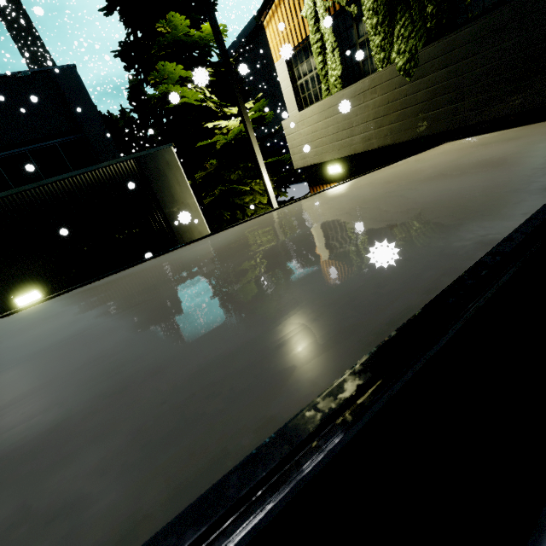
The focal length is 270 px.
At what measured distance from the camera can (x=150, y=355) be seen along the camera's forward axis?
3.50 feet

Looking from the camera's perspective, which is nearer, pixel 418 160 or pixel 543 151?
pixel 543 151

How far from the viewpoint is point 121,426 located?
2.49 feet

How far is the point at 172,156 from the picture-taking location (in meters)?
7.14

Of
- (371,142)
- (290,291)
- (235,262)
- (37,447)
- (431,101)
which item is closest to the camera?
(37,447)

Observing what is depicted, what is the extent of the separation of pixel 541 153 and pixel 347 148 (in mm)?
5487

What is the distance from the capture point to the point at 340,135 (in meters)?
7.29

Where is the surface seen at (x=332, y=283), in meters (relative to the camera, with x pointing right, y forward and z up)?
(0.26, 1.20, -0.05)

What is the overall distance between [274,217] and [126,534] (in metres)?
2.86

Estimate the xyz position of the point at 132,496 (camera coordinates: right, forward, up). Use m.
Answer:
(-0.29, 0.57, -0.46)

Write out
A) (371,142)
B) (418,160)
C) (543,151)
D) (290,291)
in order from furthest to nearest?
1. (371,142)
2. (418,160)
3. (543,151)
4. (290,291)

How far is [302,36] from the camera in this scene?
702 cm

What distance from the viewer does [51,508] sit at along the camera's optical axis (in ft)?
1.94

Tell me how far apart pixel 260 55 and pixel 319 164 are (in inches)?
1113

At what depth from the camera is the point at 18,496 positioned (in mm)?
640

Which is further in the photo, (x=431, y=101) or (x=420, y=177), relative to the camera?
(x=431, y=101)

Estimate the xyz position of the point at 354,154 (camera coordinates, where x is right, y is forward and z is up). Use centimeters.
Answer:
(223, 748, 324)

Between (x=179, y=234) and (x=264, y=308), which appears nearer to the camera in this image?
(x=264, y=308)

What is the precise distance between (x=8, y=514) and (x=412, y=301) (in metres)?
1.18

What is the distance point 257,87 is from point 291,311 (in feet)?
123

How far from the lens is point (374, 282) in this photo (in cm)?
110

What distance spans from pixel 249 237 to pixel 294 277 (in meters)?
1.22

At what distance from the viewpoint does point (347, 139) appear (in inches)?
283
